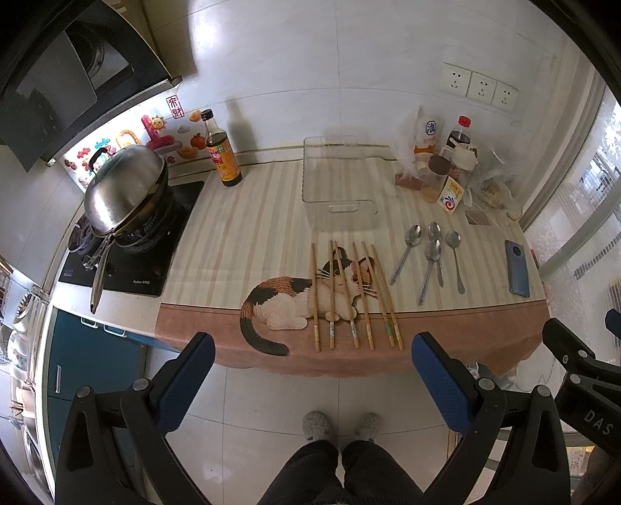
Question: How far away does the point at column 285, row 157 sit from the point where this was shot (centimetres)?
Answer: about 68 cm

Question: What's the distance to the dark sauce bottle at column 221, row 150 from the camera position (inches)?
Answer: about 21 in

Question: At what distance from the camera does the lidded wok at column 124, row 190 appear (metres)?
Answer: about 0.42 m

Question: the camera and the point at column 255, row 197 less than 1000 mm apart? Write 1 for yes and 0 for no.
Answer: 1

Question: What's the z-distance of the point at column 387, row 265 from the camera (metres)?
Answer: about 0.49 m

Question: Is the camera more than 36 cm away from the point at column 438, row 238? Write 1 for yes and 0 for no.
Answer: 1

